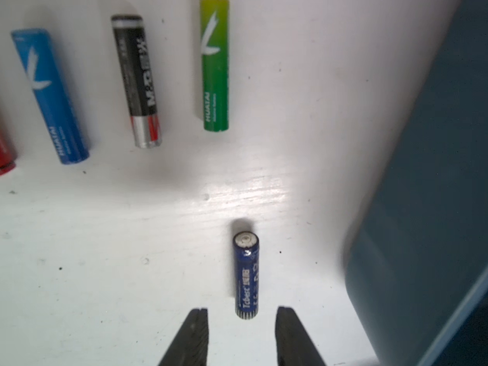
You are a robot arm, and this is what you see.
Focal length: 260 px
displacement to the dark blue battery near <246, 239>, fingertip origin, gripper axes
(Unit: centimeters) Answer in a sentence.
Expressed in the hand's own frame, the displacement to the dark blue battery near <246, 239> is 0.1 cm right, 0.3 cm up and 3.9 cm forward.
The blue-printed battery near <32, 40> — how far ahead of the fingertips along the approach axis in centimeters? Answer in a sentence.
To be level with the blue-printed battery near <32, 40>, the gripper must still advance 2.8 cm.
Relative to the gripper, how far over to the left or right is the blue-printed battery near <32, 40> in centimeters? Answer in a sentence.
The TCP must translate sideways to align with the blue-printed battery near <32, 40>, by 6.7 cm left.
